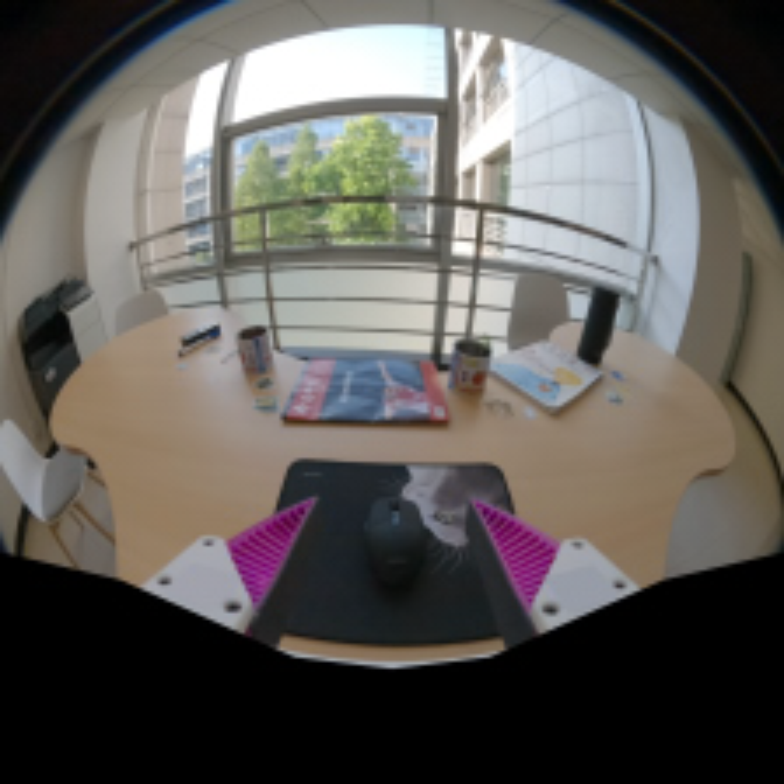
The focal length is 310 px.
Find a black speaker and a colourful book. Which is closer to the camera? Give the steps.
Black speaker: pixel (596, 330), depth ≈ 65.8 cm
Colourful book: pixel (323, 390), depth ≈ 56.3 cm
Compare the depths: 56.3 < 65.8
Answer: colourful book
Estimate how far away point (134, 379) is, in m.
0.587
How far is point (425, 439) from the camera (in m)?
0.468
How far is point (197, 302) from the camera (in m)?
1.951
